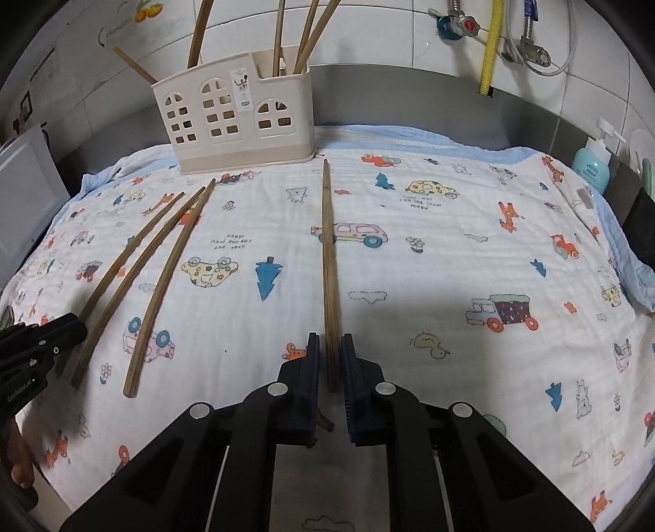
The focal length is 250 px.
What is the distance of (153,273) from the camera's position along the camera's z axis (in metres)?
0.172

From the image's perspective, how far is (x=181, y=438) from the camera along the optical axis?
5.2 centimetres

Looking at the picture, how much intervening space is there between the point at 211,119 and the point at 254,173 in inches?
3.52

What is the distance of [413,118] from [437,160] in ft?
0.359

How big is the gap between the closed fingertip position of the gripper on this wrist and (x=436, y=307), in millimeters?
68

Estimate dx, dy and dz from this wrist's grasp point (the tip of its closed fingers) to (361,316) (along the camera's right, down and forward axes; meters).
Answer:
(0.018, -0.015, 0.011)

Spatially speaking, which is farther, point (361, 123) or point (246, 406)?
point (361, 123)

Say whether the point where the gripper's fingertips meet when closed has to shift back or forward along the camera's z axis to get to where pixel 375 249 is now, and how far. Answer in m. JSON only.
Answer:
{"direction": "forward", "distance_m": 0.044}

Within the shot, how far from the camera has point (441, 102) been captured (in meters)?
0.289

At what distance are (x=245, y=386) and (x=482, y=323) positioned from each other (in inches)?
5.50

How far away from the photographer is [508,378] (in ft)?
0.347

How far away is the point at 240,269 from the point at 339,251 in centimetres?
7.0

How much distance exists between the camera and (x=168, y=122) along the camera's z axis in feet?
0.752

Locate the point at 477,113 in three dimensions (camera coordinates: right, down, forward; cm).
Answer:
(24.5, -26.9, 28.8)

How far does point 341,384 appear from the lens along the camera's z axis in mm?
113

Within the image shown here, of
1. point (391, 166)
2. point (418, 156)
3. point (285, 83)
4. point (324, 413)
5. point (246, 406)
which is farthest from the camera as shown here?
point (418, 156)

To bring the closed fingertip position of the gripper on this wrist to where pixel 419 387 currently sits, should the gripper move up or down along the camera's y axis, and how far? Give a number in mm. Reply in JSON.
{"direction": "down", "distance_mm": 18}

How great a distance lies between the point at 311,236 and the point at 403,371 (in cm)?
11.4

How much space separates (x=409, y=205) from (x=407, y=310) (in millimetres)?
108

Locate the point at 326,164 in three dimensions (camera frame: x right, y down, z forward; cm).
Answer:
(-0.1, -12.7, 26.3)

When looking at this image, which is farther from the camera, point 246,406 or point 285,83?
point 285,83

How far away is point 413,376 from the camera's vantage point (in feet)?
0.379

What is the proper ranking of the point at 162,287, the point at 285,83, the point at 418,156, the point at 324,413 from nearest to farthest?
the point at 324,413
the point at 162,287
the point at 285,83
the point at 418,156

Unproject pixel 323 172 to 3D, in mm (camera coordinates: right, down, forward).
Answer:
(-4, -112, 250)

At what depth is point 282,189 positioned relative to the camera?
0.232m

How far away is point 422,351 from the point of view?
12.4cm

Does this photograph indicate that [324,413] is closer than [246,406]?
No
